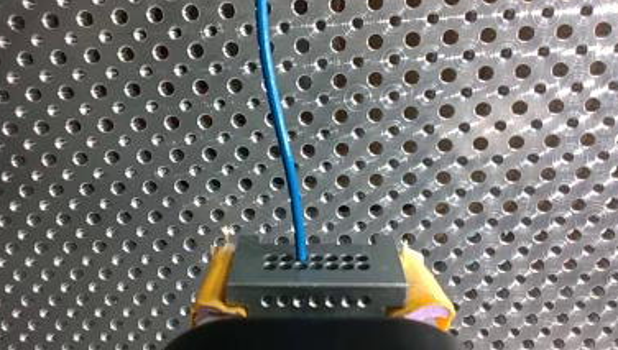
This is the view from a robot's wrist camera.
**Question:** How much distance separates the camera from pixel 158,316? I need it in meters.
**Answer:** It's about 0.339 m away.

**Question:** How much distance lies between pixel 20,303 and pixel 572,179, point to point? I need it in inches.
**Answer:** ~14.5 in

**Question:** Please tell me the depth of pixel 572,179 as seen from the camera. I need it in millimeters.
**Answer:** Close to 293 mm.

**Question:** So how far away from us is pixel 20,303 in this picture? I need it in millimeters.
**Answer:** It's roughly 342 mm from the lens.

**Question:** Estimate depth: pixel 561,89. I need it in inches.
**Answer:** The depth is 10.9 in.

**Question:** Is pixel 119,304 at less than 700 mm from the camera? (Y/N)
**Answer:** Y

